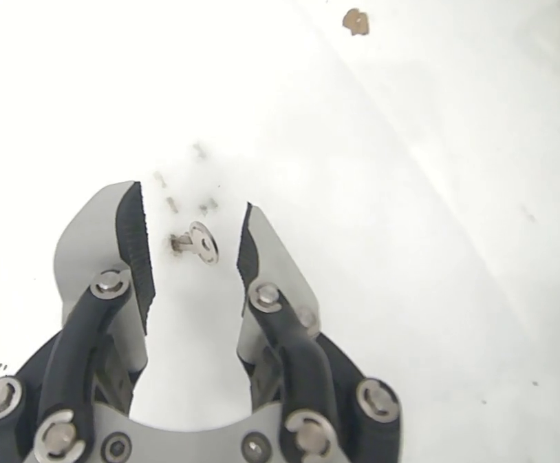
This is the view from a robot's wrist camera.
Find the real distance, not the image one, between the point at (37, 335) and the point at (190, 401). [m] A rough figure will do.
0.09 m.
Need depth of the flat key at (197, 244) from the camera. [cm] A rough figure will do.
15 cm.
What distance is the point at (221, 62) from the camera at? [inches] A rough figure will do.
6 in.
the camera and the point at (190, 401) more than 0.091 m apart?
Yes.
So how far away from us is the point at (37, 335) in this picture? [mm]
149 mm.
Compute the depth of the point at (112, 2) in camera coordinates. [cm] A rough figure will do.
15 cm.
